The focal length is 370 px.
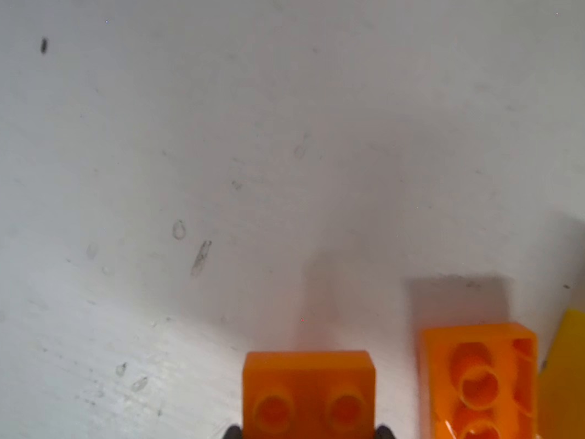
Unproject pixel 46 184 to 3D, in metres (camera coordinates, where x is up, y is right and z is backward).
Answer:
(0.010, -0.077, -0.121)

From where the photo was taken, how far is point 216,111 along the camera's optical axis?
0.117m

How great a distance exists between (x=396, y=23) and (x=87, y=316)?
5.13 inches

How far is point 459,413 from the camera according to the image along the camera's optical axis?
11.2 centimetres

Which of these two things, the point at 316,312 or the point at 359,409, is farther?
the point at 316,312

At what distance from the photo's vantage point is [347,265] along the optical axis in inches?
4.66

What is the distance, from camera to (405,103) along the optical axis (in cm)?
11.4

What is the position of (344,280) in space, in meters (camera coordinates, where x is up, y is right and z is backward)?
(-0.018, 0.017, -0.119)

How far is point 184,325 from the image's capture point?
12.2 centimetres

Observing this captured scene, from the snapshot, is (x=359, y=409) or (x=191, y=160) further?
(x=191, y=160)

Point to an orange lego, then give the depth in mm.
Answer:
(308, 385), 84 mm

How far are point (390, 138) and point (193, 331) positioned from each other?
86 millimetres

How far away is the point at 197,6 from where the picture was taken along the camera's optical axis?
0.115 m

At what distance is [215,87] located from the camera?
4.58 inches

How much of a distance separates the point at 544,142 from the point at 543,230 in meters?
0.026

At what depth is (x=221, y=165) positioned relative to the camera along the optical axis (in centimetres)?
11.8

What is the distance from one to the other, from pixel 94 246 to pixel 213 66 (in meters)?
0.065
